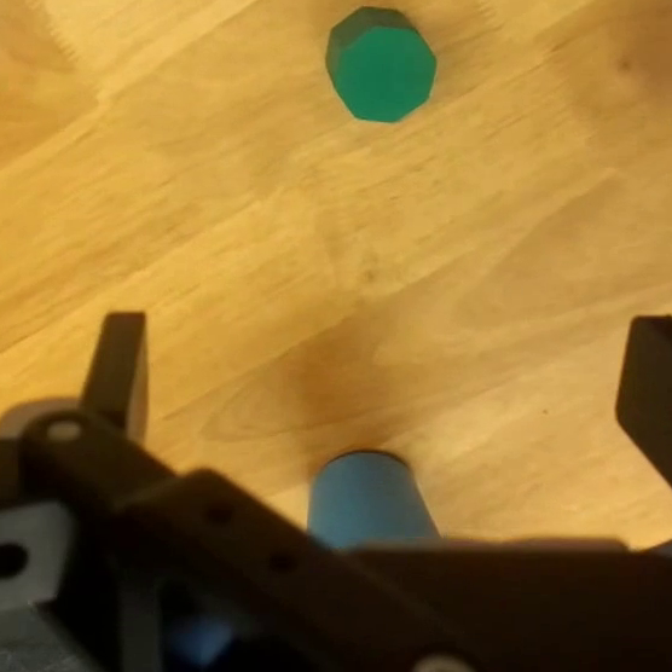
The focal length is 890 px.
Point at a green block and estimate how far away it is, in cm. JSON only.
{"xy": [381, 59], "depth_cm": 33.9}
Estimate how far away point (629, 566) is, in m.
0.09
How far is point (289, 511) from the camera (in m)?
0.50
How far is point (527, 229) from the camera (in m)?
0.41
